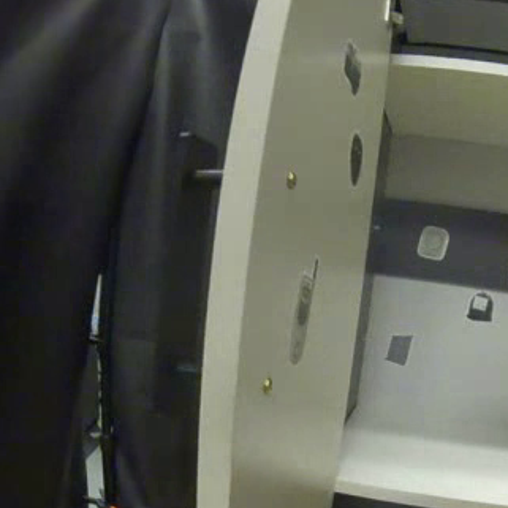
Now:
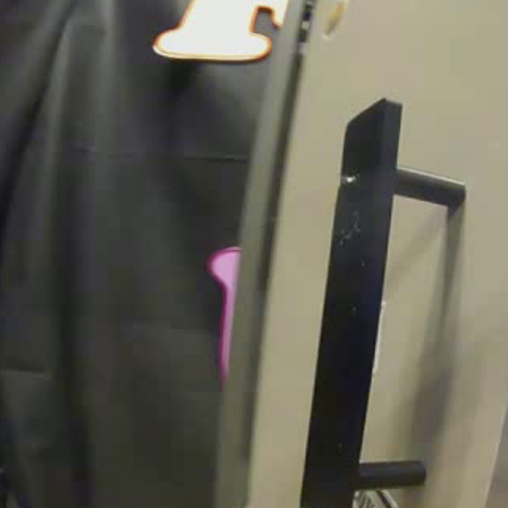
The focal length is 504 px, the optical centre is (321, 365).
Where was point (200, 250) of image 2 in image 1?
hidden
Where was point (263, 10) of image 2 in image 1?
hidden
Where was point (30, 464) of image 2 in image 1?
[139, 424]
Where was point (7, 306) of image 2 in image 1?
[124, 282]
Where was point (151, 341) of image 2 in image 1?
hidden
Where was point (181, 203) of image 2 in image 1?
hidden
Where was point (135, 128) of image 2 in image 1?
hidden
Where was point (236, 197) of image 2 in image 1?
hidden
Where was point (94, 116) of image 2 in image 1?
[199, 112]
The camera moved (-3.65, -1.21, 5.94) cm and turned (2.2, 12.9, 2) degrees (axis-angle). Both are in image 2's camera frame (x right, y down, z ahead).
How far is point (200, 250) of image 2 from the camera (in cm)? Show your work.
Same point in image 1: hidden, so can't triangulate
Estimated depth ≈ 69.1 cm
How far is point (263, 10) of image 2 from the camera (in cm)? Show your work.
Same point in image 1: hidden, so can't triangulate
Estimated depth ≈ 60.4 cm
